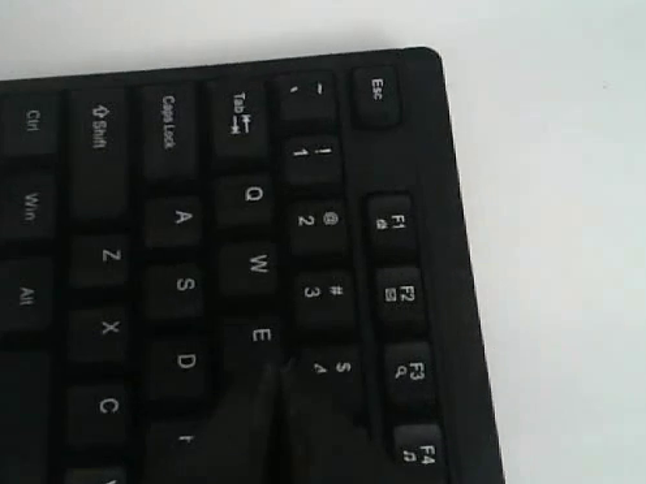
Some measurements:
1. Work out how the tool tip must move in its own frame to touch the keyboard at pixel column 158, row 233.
left 0.029m, then up 0.023m, then forward 0.057m
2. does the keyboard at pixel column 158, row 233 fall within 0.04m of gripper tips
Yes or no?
no
